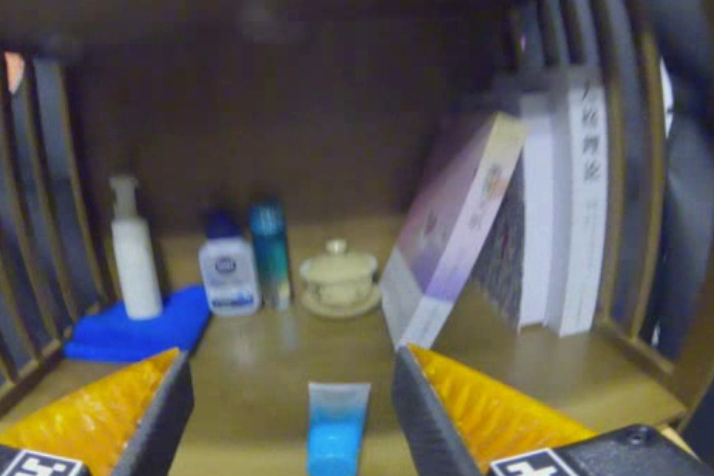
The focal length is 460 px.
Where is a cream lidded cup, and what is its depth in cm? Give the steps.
Pixel: (340, 279)
Opposite edges: (296, 279), (376, 279)
Span in pixels = 376 - 296 = 80 px
True span ≈ 8.2 cm
Depth = focal length * true span / span in pixels = 460 * 8.2 / 80 = 47.1 cm
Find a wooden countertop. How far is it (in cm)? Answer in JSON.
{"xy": [259, 366], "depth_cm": 38.3}
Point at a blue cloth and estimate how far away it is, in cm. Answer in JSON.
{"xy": [132, 330], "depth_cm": 41.0}
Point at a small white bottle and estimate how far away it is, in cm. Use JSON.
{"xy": [228, 265], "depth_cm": 48.0}
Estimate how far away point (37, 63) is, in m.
0.443
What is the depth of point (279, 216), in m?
0.498
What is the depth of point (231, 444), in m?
0.268
